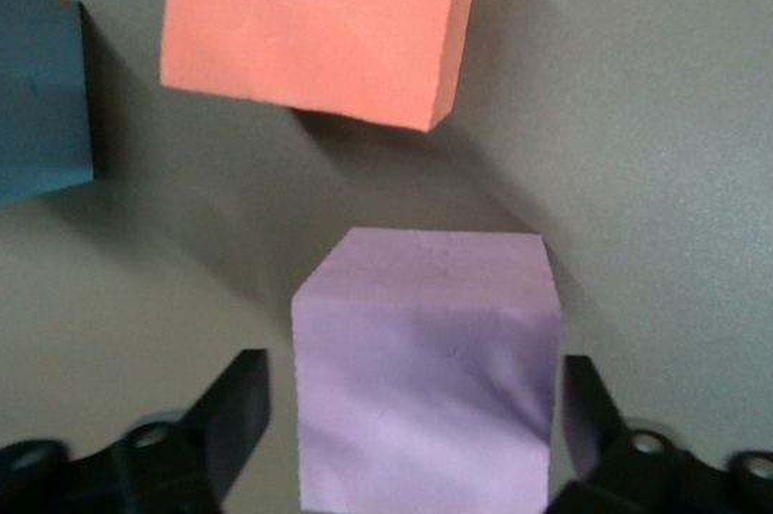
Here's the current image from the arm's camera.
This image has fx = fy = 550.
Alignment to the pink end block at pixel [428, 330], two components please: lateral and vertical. 0.2 inches right and 1.2 inches up, then it's aligned.
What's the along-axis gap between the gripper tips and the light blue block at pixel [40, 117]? Looks like 0.4 inches.
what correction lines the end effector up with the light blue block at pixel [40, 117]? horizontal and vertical 4.6 inches left and 3.2 inches up to line up with the light blue block at pixel [40, 117].
